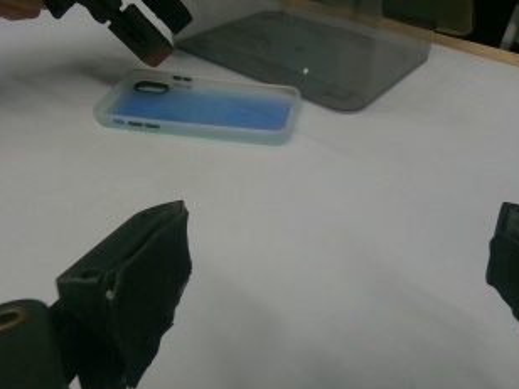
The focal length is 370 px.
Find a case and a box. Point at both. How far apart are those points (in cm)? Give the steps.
Case: pixel (199, 110), depth ~ 28.9 cm
Box: pixel (315, 56), depth ~ 27.4 cm
Offset across the image ~ 9.8 cm
Depth offset = 28.9 - 27.4 = 1.5 cm
Total distance = sqrt(offset across the image**2 + depth offset**2) = sqrt(9.8**2 + 1.5**2) = 9.9 cm
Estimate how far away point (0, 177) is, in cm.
22.5
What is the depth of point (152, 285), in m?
0.073
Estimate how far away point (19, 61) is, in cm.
34.4
